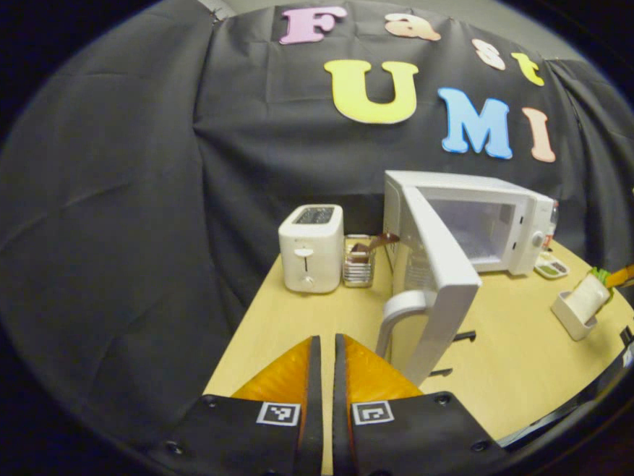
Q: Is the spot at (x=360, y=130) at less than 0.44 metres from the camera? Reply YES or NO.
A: NO.
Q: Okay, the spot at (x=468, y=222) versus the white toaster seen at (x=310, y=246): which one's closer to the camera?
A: The white toaster seen at (x=310, y=246).
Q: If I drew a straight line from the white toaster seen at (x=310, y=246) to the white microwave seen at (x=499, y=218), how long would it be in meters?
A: 0.554 metres.
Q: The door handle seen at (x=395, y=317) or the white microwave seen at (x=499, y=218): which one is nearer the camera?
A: The door handle.
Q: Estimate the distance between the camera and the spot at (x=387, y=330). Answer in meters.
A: 0.214 metres.
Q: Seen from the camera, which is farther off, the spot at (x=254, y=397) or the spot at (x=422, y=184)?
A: The spot at (x=422, y=184).
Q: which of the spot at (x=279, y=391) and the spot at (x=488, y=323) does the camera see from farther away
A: The spot at (x=488, y=323).
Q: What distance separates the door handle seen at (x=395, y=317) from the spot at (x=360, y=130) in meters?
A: 0.704 metres.
